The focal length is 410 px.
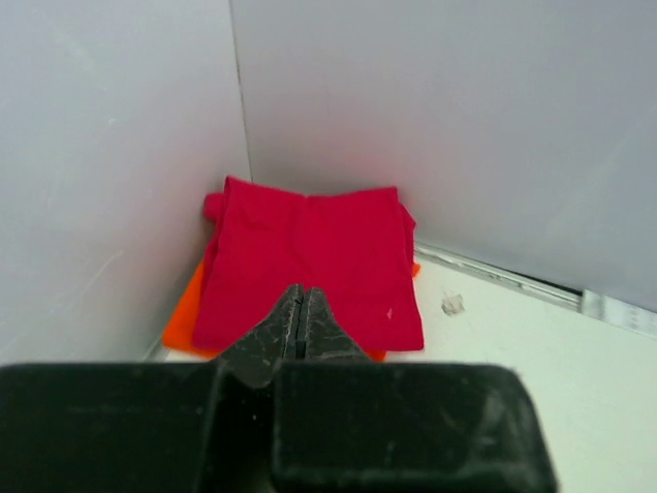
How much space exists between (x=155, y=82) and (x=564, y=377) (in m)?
0.489

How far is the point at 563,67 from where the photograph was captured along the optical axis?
0.332m

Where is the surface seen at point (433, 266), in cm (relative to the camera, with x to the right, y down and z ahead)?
(12.9, 2.4, 50.3)

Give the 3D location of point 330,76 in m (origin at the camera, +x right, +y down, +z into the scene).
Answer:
(0.002, -0.171, 0.411)

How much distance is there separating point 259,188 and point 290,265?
99 millimetres

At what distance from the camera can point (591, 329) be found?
1.521 ft

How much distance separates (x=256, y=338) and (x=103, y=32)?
0.281 meters

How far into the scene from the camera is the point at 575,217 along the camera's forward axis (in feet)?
1.426

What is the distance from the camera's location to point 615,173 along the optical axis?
38.3 centimetres

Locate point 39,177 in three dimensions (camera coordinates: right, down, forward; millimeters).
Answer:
(-191, -46, 263)

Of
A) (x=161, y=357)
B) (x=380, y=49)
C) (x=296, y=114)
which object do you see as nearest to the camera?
(x=380, y=49)

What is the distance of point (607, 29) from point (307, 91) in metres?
0.263

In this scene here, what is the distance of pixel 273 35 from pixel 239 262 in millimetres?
234

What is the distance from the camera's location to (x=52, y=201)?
0.277 m

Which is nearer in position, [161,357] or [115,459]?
[115,459]

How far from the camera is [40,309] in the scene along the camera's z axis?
29.8 cm

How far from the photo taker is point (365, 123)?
0.437 metres

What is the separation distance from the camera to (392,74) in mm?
388

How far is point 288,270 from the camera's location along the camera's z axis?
449mm

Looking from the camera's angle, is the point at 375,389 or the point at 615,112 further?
the point at 615,112

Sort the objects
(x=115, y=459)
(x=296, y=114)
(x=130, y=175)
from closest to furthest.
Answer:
(x=115, y=459) < (x=130, y=175) < (x=296, y=114)

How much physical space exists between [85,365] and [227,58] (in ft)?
1.463

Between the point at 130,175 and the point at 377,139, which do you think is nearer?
the point at 130,175
